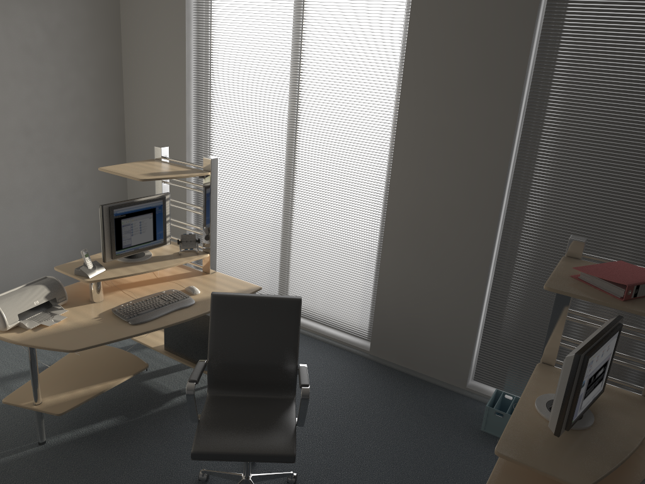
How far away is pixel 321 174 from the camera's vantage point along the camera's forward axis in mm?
4529

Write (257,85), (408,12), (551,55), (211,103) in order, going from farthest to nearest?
1. (211,103)
2. (257,85)
3. (408,12)
4. (551,55)

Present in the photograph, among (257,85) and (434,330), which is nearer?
(434,330)

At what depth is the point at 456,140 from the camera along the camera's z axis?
369 cm

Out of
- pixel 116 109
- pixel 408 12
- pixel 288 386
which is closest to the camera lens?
pixel 288 386

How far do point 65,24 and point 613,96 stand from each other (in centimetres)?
414

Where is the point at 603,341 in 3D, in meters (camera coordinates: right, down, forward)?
(1.14, 0.40, 2.26)

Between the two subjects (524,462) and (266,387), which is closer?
(524,462)

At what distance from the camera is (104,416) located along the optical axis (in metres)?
3.57

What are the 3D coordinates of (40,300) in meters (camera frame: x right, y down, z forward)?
(-1.62, 0.34, 3.22)

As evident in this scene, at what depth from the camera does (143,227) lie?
3687 millimetres

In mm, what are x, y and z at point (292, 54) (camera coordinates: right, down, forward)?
(-228, -1429, 4261)

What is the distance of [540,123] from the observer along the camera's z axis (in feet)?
11.3

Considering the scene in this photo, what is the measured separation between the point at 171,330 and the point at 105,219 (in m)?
0.99

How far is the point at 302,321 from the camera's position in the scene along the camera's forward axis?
487 centimetres

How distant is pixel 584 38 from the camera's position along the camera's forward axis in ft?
10.6

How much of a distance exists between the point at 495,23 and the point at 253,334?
7.69 ft

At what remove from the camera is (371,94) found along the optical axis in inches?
158

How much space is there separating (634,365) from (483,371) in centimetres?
149

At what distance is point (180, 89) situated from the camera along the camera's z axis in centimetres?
486

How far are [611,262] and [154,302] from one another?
8.32 feet

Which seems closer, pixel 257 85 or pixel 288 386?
pixel 288 386

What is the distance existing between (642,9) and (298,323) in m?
2.53
